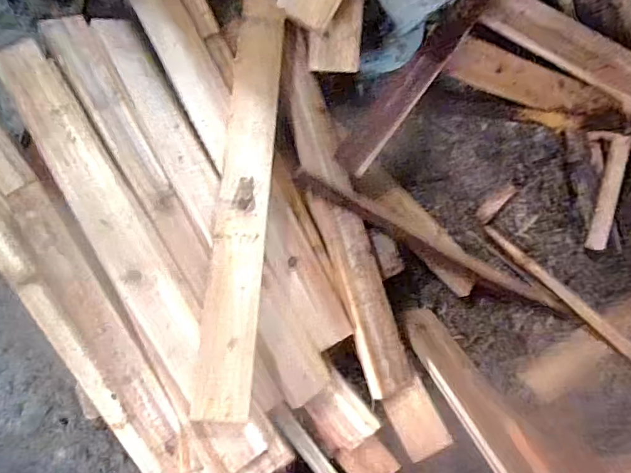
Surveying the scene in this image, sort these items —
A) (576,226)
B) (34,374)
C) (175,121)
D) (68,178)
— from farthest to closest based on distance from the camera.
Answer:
(576,226)
(34,374)
(175,121)
(68,178)

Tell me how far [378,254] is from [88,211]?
342mm

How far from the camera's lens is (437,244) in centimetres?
64.4

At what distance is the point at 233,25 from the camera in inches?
22.56

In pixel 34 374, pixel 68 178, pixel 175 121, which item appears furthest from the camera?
pixel 34 374

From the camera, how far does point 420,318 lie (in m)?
0.647

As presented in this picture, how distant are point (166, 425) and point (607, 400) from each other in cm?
63.9

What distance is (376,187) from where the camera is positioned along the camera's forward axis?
2.041ft

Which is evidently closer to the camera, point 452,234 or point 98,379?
point 98,379

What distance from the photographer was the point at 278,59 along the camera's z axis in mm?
532

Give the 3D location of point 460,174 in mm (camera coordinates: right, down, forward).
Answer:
(206, -90, 678)

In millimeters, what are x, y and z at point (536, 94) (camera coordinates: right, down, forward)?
(298, -193, 646)

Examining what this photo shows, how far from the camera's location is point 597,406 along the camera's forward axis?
0.725 meters

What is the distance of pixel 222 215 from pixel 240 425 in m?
0.200

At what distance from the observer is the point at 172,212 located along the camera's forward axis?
0.491 meters

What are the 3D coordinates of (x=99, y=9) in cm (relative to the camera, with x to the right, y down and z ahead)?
(-25.7, -26.9, 52.2)

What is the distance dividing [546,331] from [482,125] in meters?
0.333

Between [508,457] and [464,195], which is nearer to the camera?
[508,457]

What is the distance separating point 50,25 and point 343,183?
1.260ft

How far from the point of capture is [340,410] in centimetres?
51.5

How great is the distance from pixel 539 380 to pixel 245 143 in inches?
22.98

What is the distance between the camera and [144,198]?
48.2 cm
